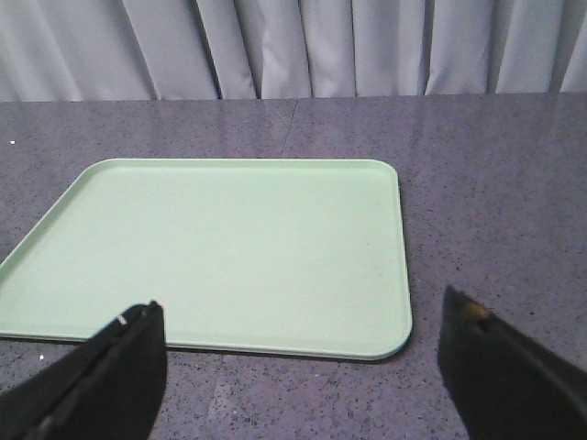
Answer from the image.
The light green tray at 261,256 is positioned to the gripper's left.
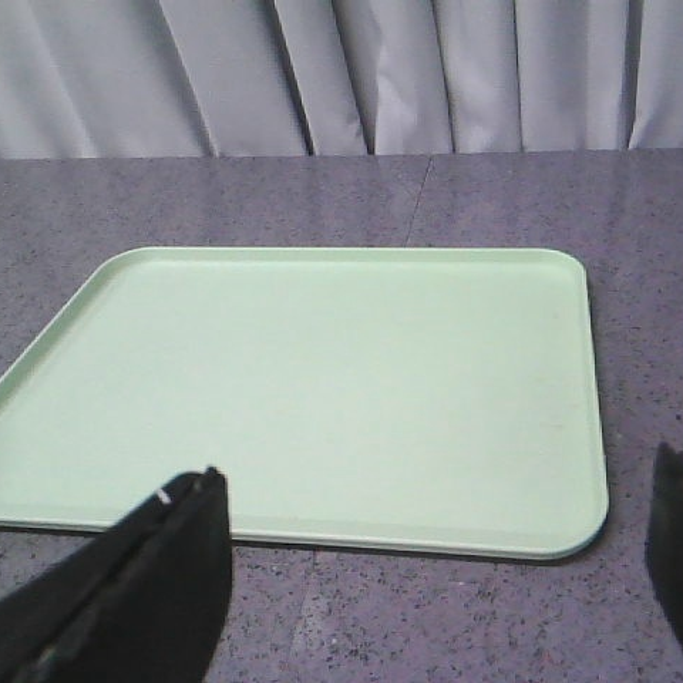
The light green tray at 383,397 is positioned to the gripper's left.
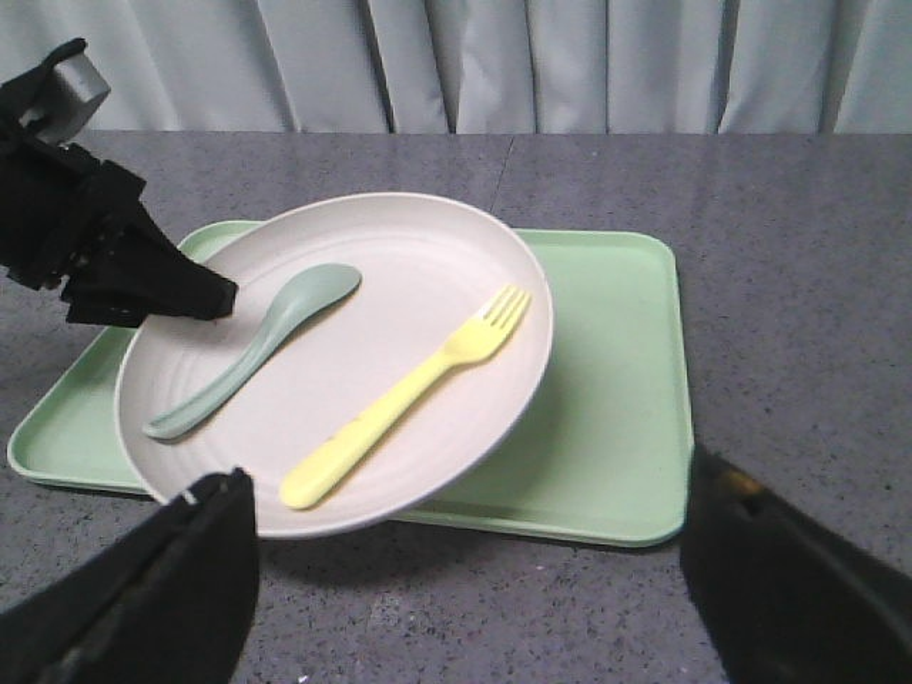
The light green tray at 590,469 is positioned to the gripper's right.
